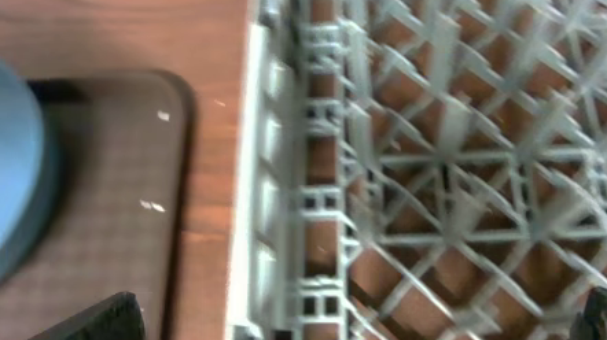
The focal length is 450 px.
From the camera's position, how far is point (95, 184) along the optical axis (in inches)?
13.75

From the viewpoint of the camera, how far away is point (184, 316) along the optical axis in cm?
30.2

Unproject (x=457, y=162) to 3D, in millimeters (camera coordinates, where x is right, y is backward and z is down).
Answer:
(104, -288, -5)

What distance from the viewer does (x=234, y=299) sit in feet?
0.653

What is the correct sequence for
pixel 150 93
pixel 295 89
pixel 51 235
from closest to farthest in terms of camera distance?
pixel 295 89, pixel 51 235, pixel 150 93

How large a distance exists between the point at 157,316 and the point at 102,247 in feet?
0.220

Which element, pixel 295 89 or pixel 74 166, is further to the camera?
pixel 74 166

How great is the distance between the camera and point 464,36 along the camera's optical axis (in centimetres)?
32.9

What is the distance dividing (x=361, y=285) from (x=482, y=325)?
0.252 feet

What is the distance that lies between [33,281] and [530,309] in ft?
1.082

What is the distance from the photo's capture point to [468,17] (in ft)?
1.094

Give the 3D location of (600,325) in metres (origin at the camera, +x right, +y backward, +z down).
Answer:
(0.059, -0.082, 0.031)

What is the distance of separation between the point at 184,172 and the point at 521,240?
0.239m

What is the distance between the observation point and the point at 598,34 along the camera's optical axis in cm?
30.3

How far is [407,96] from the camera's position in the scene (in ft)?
1.054

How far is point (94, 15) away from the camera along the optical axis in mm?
416

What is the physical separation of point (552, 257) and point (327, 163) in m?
0.159

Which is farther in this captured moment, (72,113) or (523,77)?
(72,113)

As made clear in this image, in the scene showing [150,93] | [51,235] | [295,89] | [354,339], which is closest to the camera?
[354,339]

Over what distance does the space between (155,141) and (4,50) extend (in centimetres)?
18.3

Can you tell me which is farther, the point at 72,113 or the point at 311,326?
the point at 72,113

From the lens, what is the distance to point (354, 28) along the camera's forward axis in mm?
250

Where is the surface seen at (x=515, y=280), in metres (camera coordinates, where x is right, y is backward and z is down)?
(0.131, -0.263, 0.069)
